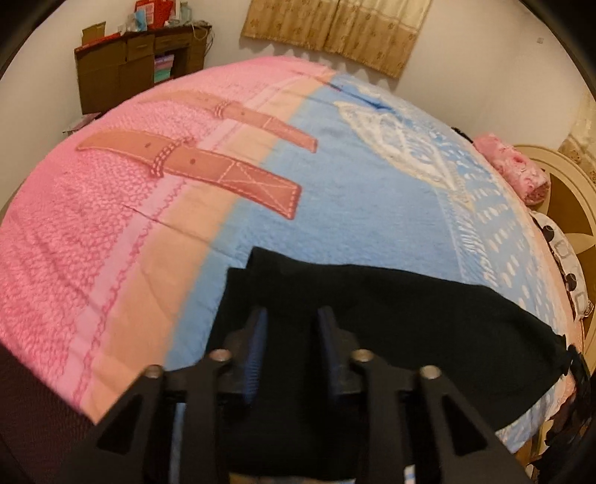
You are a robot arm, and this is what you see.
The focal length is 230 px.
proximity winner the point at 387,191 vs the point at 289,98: the point at 387,191
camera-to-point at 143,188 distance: 6 in
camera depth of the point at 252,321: 4 in
